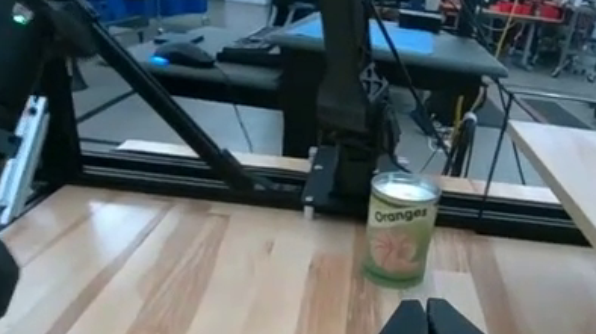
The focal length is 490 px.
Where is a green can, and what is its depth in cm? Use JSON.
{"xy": [404, 192], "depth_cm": 46.3}
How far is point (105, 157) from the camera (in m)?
0.65
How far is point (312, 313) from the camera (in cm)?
44.8
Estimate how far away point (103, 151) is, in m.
0.66
